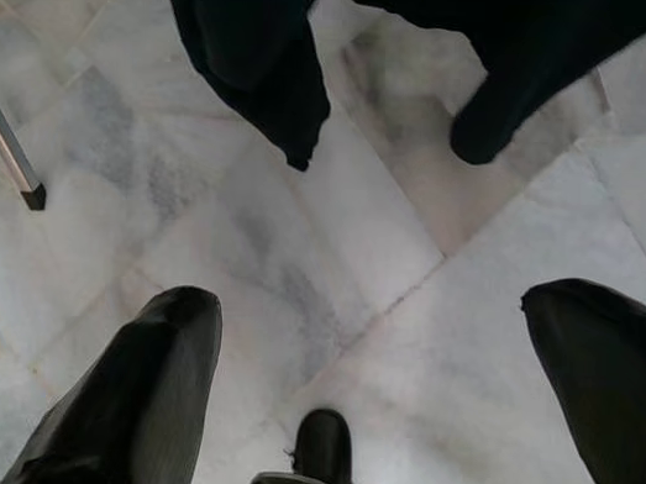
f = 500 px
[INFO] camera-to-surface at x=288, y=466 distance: 0.630m.
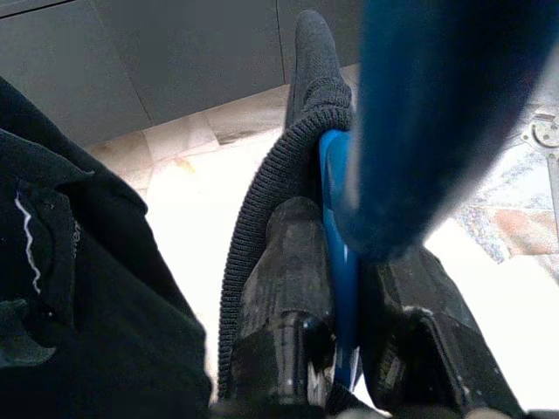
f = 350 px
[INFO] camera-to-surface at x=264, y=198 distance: 0.096m.
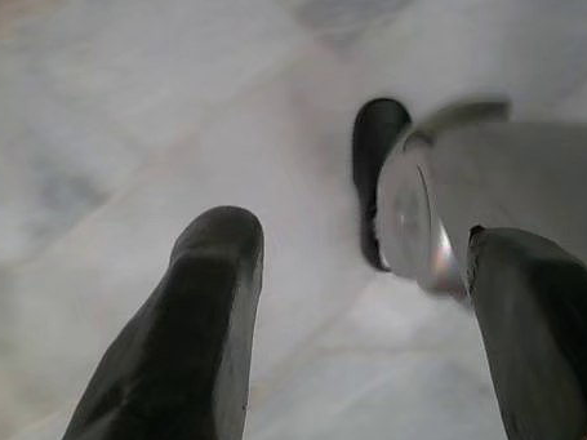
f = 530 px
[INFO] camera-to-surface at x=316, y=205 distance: 0.615m.
